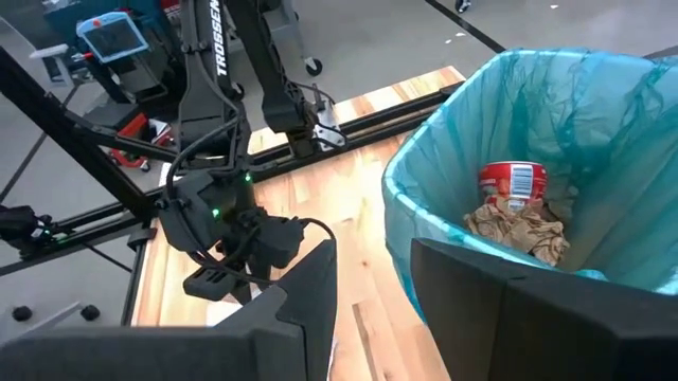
Input: How far off is pixel (49,268) from whoever took this picture? (in meters)
Output: about 1.76 meters
Input: I'd like the distance from the camera to pixel (356,326). (in meters)
Output: about 0.48 meters
Input: Give me the range from the camera to pixel (315,140). (in meters)
Output: about 0.70 meters
Input: Could you estimate how far pixel (247,178) is from the camera? (in meters)
Output: about 0.42 meters
Input: So which is further, pixel (173,22) or pixel (658,53)?
Output: pixel (173,22)
Input: what is distance of pixel (567,19) to the camera
(in meters)
Output: about 2.32 meters
